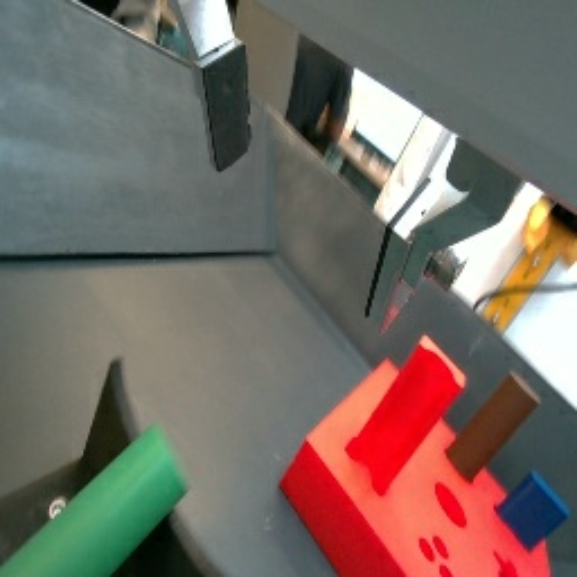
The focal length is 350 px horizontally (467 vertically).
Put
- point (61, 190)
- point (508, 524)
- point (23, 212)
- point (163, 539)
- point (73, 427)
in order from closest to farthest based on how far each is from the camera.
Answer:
1. point (163, 539)
2. point (73, 427)
3. point (23, 212)
4. point (61, 190)
5. point (508, 524)

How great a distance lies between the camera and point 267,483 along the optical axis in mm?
308

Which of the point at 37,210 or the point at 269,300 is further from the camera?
the point at 269,300

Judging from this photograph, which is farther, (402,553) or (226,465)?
(226,465)

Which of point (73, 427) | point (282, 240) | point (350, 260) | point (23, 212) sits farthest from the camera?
point (282, 240)

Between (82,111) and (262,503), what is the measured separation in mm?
346

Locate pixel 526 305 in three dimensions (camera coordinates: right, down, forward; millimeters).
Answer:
(378, 20, 540)

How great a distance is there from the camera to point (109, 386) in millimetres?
205

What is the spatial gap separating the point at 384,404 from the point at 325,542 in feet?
0.323

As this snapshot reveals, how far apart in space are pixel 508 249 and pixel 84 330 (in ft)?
1.931

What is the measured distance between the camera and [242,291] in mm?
494

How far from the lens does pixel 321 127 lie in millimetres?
1674

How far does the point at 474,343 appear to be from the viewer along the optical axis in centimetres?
49.6

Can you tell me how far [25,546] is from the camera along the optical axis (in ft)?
0.493

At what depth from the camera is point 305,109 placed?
1532 millimetres

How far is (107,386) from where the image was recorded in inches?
8.13

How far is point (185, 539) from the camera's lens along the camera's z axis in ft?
0.586

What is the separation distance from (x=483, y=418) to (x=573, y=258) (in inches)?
9.79

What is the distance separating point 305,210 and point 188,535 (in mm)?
493

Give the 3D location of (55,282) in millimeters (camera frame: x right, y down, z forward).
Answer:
(-209, -4, 321)

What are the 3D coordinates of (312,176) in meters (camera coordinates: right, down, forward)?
(0.053, -0.148, 0.620)

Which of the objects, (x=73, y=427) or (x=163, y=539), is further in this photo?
(x=73, y=427)

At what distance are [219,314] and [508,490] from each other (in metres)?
0.418
